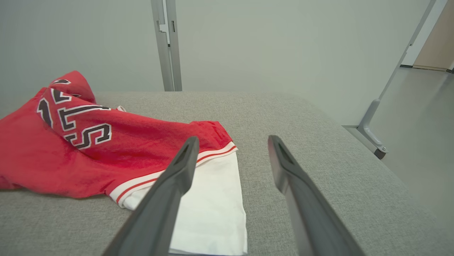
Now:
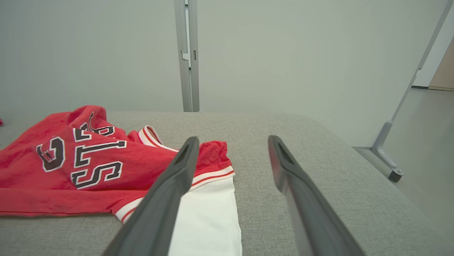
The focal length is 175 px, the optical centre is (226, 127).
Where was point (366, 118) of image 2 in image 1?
[355, 97]
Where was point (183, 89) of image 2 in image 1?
[163, 67]
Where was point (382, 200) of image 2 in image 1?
[376, 182]
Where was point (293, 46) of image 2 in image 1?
[282, 17]
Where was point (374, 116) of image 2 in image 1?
[362, 94]
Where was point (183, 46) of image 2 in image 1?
[160, 16]
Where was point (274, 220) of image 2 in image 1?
[261, 212]
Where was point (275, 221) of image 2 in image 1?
[263, 213]
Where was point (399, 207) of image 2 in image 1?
[393, 189]
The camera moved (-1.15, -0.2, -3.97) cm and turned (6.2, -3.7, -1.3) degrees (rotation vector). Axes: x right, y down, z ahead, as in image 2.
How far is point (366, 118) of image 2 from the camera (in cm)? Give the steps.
Match in image 1: (355, 97)
Lens distortion: small
With the camera's turn undone = (355, 97) rotated by (-6.2, 3.7, 1.3) degrees = (372, 118)
Parallax in x = 372 - 366 = 6 px, too small to triangulate
Estimated depth: about 84.3 cm
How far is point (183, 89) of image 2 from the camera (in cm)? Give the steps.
Match in image 1: (163, 67)
Lens distortion: small
With the camera's turn undone = (163, 67) rotated by (-6.2, 3.7, 1.3) degrees = (178, 87)
Parallax in x = 178 - 183 = -5 px, too small to triangulate
Estimated depth: about 76.4 cm
